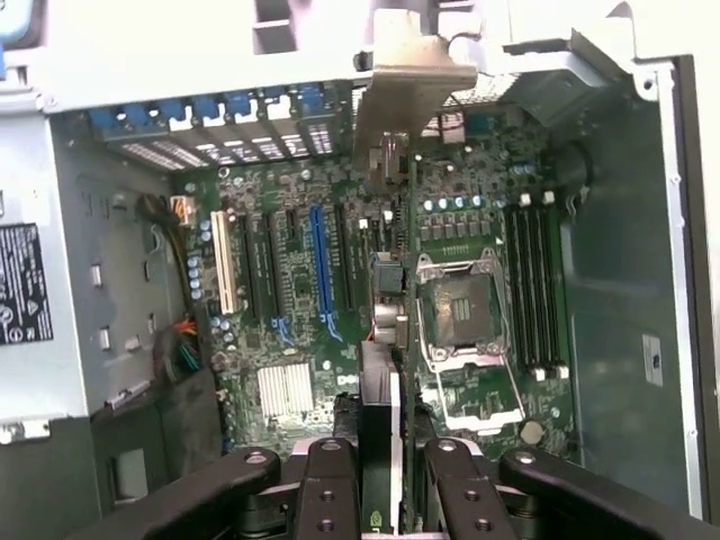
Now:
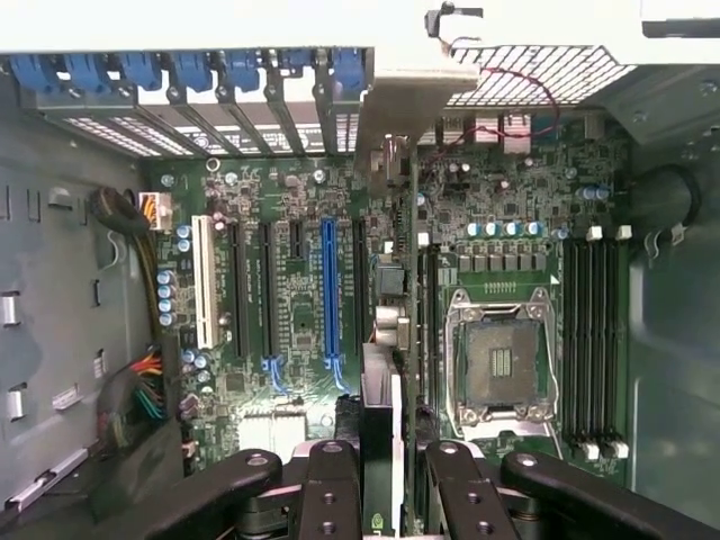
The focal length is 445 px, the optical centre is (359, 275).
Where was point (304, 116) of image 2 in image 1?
[288, 129]
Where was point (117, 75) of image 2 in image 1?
[156, 113]
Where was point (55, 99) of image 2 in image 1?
[116, 132]
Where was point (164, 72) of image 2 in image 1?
[188, 107]
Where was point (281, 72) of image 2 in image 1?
[266, 101]
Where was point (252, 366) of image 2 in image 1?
[265, 326]
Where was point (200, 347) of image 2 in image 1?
[224, 313]
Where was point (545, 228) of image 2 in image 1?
[487, 200]
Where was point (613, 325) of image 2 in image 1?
[550, 273]
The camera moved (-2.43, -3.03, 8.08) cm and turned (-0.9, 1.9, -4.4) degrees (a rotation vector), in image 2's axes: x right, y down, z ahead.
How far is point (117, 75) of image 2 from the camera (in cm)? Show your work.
Same point in image 1: (156, 113)
Lens distortion: small
With the camera's turn undone = (156, 113) rotated by (0.9, -1.9, 4.4) degrees = (150, 86)
Parallax in x = 150 - 117 = 33 px
Pixels from centre = 150 - 359 = -209 px
Depth = (focal length * move right - pixels from centre * move ahead) / parallax = (445 * (-2.43) - (-209) * 8.08) / 33 = (-1081.35 - (-1688.72)) / 33 = 607.37 / 33 = 18.4 cm
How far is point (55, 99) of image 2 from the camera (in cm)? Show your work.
Same point in image 1: (116, 132)
Lens distortion: small
With the camera's turn undone = (116, 132) rotated by (0.9, -1.9, 4.4) degrees = (107, 102)
Parallax in x = 107 - 55 = 52 px
Pixels from centre = 107 - 359 = -252 px
Depth = (focal length * move right - pixels from centre * move ahead) / parallax = (445 * (-2.43) - (-252) * 8.08) / 52 = (-1081.35 - (-2036.16)) / 52 = 954.81 / 52 = 18.4 cm
